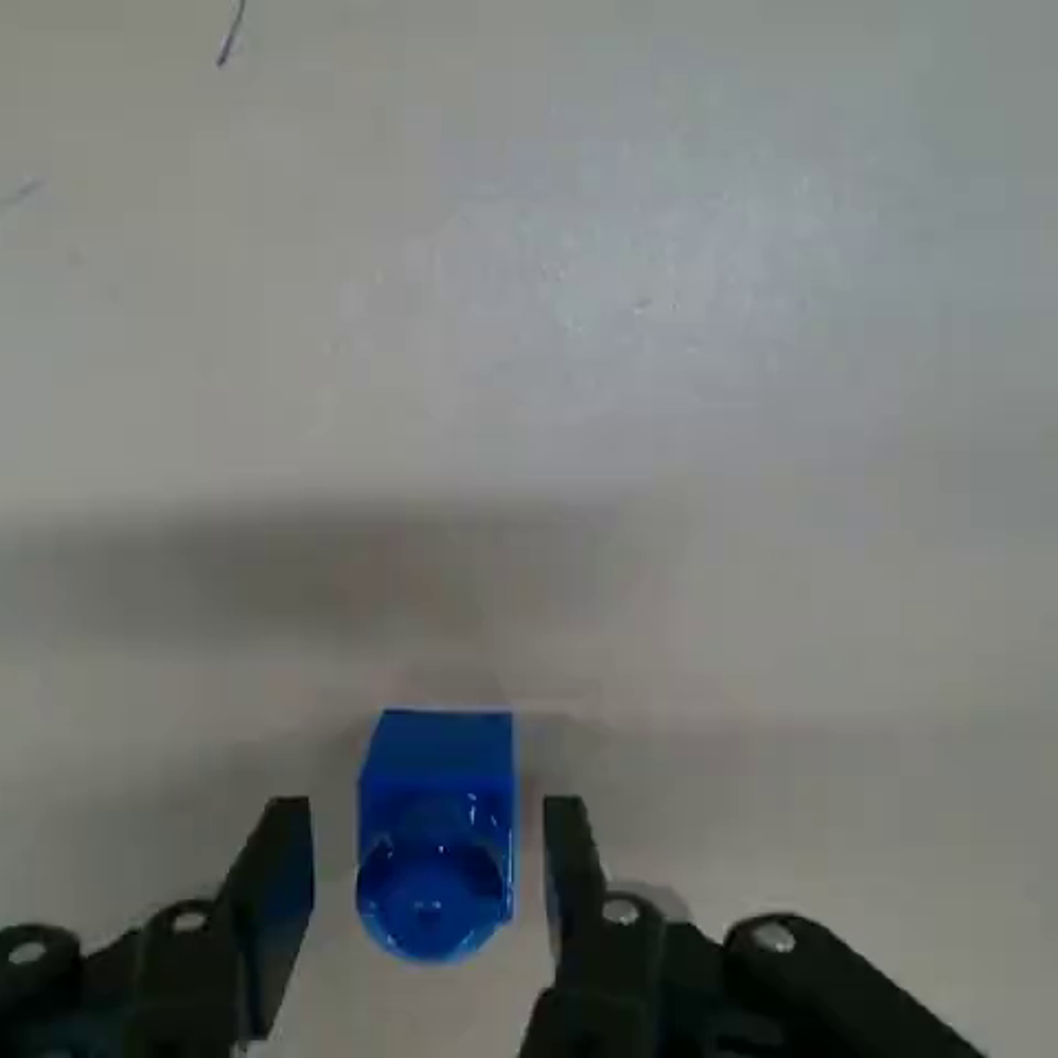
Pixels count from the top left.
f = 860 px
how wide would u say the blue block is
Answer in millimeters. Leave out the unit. 29
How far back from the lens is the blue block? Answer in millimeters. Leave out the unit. 148
